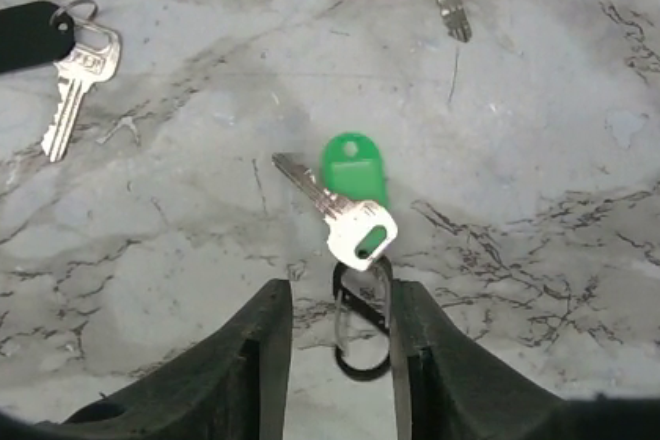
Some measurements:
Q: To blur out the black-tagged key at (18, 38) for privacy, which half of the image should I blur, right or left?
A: left
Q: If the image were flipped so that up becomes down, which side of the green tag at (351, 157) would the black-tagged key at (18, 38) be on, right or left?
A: left
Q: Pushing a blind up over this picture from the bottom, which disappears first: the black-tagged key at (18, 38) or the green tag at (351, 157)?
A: the green tag
